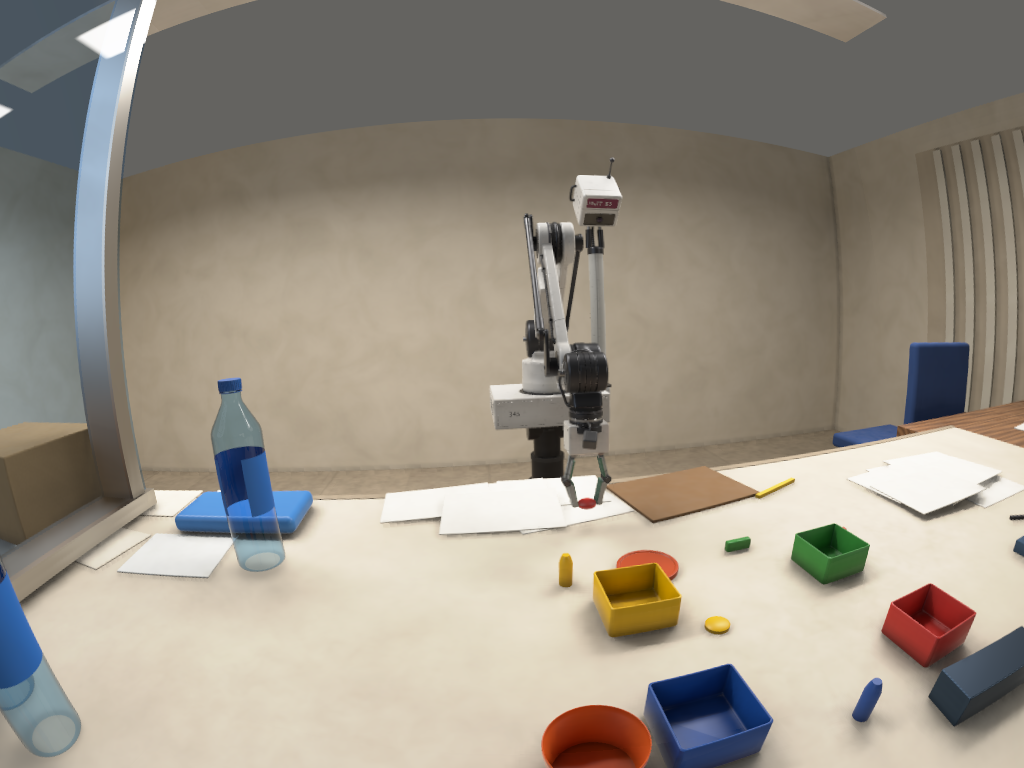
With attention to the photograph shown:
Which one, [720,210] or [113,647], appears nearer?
[113,647]

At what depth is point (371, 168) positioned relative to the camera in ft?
10.56

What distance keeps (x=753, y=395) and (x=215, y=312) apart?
4.59m

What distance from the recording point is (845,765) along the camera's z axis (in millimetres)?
267

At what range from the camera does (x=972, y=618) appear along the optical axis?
1.123ft

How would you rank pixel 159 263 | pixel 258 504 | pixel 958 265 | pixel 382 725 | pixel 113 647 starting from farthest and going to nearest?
pixel 159 263 > pixel 958 265 > pixel 258 504 > pixel 113 647 > pixel 382 725

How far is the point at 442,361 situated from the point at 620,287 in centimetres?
147.4

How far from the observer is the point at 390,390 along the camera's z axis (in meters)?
3.49

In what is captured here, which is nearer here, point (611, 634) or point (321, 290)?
point (611, 634)

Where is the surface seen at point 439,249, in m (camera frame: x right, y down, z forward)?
(-0.536, -0.994, 3.364)

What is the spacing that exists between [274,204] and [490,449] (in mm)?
2587

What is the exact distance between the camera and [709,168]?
3.44m

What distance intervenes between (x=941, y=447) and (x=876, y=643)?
1119 millimetres

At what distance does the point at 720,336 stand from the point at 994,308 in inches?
89.71

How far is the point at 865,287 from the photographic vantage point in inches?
131.93

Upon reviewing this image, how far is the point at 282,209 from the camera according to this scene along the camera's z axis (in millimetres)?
3196

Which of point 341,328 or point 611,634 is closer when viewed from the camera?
point 611,634

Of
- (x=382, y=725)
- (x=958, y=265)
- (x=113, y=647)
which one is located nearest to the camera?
(x=382, y=725)

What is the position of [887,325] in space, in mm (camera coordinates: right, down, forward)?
(3215, -501, 3126)

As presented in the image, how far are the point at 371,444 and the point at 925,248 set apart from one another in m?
4.68

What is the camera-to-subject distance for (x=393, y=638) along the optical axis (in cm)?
56.2

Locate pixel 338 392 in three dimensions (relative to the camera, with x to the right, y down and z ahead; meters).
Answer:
(-1.330, 0.065, 3.452)

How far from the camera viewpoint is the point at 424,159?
3247 mm
